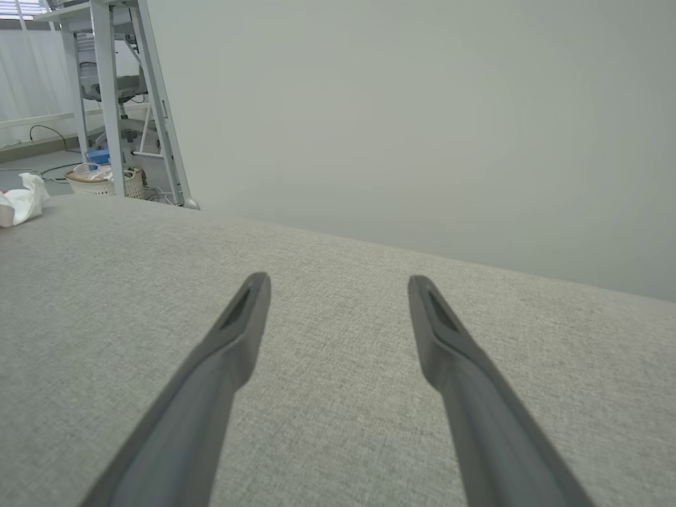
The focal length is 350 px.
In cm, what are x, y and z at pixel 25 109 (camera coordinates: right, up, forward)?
(-233.9, 108.2, 241.4)

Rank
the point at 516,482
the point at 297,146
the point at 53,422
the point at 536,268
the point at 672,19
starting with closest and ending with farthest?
the point at 516,482 < the point at 53,422 < the point at 672,19 < the point at 536,268 < the point at 297,146

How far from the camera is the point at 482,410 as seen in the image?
0.215 ft

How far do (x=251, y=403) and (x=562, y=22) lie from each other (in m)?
0.443

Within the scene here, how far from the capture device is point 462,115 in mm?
428

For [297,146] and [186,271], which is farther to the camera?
[297,146]

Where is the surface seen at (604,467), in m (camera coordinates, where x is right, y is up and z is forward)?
(0.104, -0.083, 0.133)

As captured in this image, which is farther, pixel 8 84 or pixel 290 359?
pixel 8 84

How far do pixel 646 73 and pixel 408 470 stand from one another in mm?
423

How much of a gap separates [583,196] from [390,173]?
23.9cm

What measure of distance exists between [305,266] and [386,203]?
295 mm

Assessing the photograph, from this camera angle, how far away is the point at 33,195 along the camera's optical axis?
37.9 cm

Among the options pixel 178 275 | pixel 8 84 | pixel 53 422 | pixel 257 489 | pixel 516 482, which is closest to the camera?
pixel 516 482

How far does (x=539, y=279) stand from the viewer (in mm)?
275

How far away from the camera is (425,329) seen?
0.088m

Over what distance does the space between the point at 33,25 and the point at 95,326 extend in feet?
10.999

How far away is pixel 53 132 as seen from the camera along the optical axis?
260.3 centimetres

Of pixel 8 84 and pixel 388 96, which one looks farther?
pixel 8 84

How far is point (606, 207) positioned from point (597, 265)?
7.5 cm

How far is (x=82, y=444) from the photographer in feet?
0.454

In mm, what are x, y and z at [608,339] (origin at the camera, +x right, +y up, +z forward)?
(158, -50, 202)

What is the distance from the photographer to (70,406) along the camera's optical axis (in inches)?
6.08

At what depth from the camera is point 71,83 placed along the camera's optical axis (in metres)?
1.531
